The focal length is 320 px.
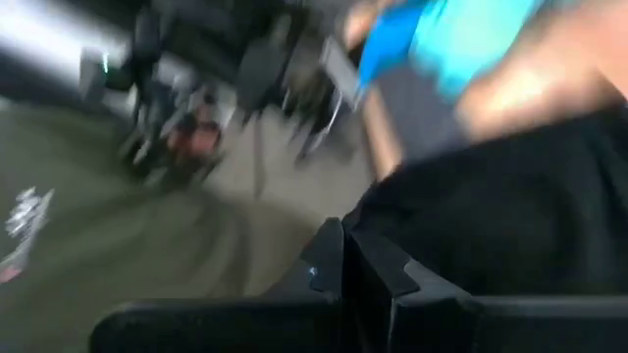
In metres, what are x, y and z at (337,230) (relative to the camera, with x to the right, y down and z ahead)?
(0.005, 0.015, 0.093)

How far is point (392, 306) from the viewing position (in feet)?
0.198

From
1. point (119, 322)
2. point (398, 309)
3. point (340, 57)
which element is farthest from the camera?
point (340, 57)

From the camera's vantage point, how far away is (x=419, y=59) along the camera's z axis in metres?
0.623

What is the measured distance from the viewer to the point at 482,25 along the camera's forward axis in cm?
54.3

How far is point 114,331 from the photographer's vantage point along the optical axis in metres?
0.035

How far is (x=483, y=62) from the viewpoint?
53.3 cm

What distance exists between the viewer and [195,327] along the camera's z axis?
3.5 centimetres

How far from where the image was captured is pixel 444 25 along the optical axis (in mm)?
587

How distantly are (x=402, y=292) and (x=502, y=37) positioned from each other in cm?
59.5

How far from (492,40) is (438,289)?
59.4 cm

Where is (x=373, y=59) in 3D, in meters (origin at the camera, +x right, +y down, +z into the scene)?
(0.123, -0.267, 0.714)

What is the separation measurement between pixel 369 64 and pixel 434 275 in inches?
28.28

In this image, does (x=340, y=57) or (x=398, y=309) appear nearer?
(x=398, y=309)

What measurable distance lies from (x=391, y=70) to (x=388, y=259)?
657 mm

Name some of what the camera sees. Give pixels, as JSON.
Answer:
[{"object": "black cloth", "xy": [482, 216]}]

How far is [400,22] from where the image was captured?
0.700m

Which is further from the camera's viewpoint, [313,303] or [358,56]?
[358,56]
